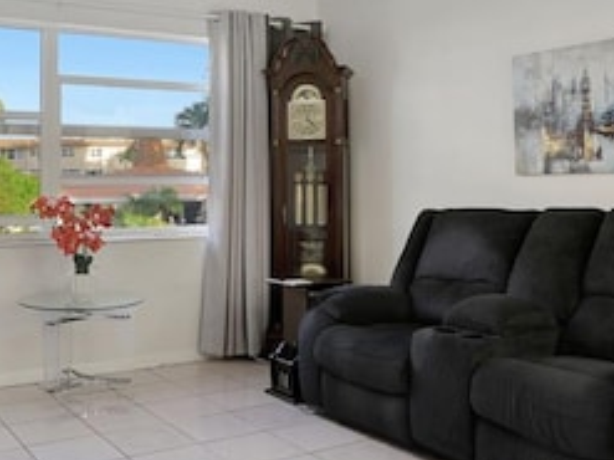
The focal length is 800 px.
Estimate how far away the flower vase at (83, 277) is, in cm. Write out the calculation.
Opposite edges: (81, 250), (85, 304)
True size ~ 30.8 cm
Size in the image = sqrt((85 - 81)**2 + (304 - 250)**2) = 54 px
Distance from the camera = focal length * true size / size in the image = 800 * 30.8 / 54 = 456.3 cm
